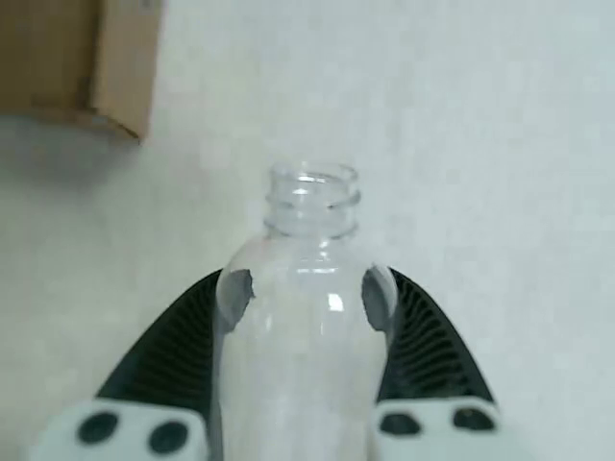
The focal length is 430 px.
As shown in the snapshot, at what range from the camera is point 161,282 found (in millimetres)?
201

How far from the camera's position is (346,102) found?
20.0 centimetres

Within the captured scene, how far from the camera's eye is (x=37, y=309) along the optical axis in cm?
19.6

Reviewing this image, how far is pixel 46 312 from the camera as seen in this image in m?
0.20

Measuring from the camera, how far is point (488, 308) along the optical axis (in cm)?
21.6

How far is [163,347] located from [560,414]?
8.45 inches

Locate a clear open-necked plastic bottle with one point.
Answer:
(309, 202)

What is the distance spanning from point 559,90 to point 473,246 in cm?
8.4

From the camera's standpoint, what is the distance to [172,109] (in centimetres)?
19.5

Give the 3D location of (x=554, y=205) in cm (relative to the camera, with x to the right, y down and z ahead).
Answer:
(11.7, -1.3, 21.4)

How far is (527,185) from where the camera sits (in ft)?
0.69

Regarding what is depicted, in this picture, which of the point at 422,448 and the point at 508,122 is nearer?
the point at 422,448

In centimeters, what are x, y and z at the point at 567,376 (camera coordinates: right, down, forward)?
(12.8, 7.4, 22.2)

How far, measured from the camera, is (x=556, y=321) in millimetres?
219

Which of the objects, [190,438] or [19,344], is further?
[19,344]

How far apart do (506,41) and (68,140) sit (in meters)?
0.20

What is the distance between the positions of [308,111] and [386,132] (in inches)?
1.48
